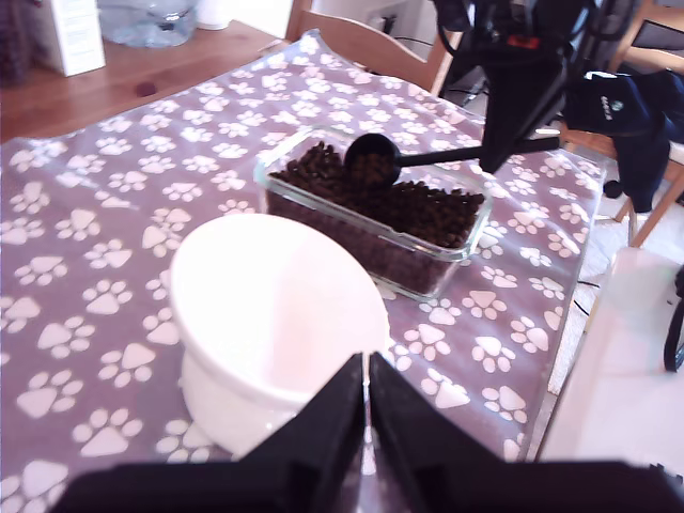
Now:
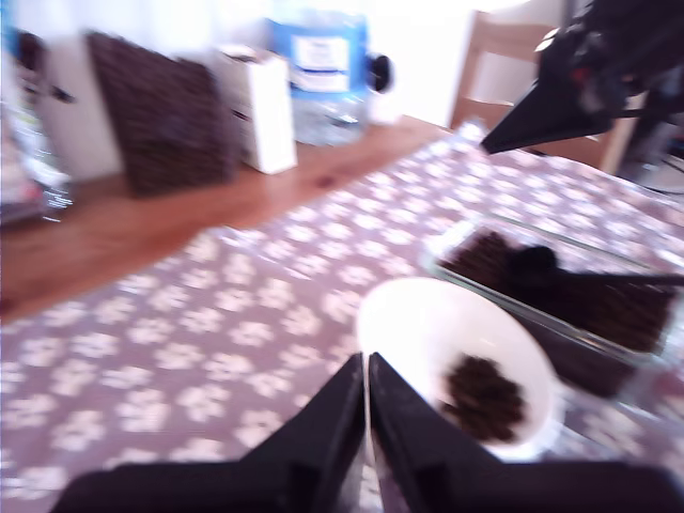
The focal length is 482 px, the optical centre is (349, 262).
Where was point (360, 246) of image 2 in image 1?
[186, 161]
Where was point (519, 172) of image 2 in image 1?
[355, 90]
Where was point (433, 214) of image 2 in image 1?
[268, 128]
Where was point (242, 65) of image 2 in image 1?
out of view
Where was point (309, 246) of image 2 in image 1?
[124, 161]
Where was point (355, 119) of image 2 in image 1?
[178, 19]
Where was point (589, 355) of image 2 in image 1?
[408, 256]
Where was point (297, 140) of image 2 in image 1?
[108, 38]
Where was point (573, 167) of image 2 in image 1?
[403, 87]
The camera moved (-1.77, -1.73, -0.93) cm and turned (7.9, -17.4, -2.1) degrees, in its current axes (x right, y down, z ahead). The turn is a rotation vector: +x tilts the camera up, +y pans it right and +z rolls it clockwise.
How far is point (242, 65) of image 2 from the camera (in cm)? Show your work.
In image 1: out of view, so can't triangulate
Estimated depth ≈ 61.8 cm
